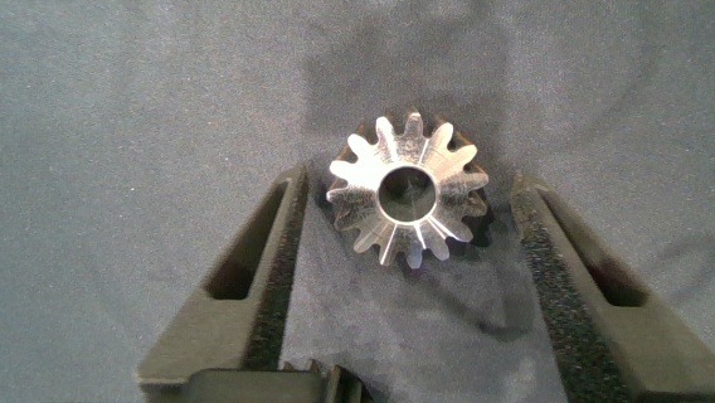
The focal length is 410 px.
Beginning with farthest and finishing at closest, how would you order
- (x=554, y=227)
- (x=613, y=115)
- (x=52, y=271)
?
(x=52, y=271), (x=613, y=115), (x=554, y=227)

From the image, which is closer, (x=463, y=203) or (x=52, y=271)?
(x=463, y=203)

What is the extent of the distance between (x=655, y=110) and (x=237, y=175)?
0.441ft

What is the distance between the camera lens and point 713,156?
0.403ft

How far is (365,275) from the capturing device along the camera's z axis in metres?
0.145

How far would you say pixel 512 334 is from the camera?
0.147m

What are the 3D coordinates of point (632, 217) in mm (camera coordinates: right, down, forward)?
(91, 5, 131)

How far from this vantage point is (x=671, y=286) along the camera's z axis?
13.7 centimetres

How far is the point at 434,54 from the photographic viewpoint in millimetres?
121

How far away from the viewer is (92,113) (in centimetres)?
13.7

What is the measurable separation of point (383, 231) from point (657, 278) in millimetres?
101

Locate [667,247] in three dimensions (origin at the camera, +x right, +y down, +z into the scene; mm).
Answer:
(105, 16, 133)

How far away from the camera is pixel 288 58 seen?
0.413 ft

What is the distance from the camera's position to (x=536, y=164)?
12.8cm

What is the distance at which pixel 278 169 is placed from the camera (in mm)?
136

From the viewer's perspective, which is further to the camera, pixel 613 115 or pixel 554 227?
pixel 613 115

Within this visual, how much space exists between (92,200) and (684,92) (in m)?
0.197

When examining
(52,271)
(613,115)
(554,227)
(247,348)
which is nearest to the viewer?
(247,348)

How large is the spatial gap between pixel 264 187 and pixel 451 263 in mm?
69

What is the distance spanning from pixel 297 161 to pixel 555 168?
8.3 centimetres

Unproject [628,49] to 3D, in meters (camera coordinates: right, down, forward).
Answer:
(0.081, -0.045, 0.116)

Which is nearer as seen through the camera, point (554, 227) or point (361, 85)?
point (554, 227)

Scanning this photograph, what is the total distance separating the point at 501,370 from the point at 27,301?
0.601ft
